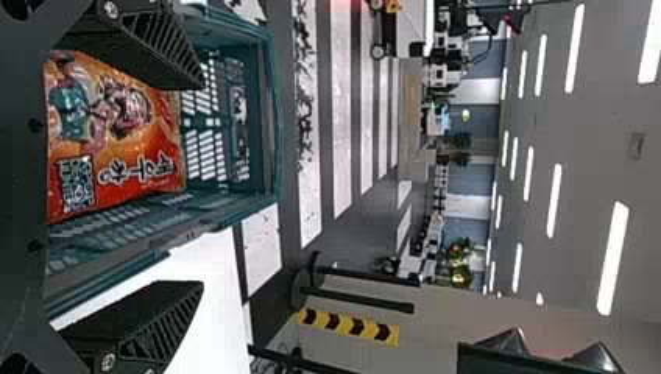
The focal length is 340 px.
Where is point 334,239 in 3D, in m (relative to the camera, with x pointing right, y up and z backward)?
(0.037, -0.538, -3.379)

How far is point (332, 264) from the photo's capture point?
11.014 ft

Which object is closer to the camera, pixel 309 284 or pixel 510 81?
pixel 309 284

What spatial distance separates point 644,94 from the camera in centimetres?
309.6

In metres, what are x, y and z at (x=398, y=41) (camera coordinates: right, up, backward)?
(0.792, 1.691, -3.947)

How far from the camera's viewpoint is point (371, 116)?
4.379 metres

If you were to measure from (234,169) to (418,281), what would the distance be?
2.543m

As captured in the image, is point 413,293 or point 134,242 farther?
point 413,293

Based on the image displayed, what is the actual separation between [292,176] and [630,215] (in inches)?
126.42

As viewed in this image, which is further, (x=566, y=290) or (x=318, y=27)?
(x=566, y=290)

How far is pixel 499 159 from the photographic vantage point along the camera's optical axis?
12406 mm

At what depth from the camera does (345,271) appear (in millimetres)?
2853

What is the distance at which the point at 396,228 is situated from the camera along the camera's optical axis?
22.570 feet

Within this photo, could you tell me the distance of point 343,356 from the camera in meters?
2.534

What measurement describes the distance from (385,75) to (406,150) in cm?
207.0

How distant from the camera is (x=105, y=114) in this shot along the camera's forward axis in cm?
32.0

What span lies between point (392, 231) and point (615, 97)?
3.815 meters

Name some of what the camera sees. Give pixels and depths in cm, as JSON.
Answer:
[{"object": "snack bag", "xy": [116, 141], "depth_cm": 33.1}, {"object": "basket", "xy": [270, 116], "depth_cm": 40.3}]
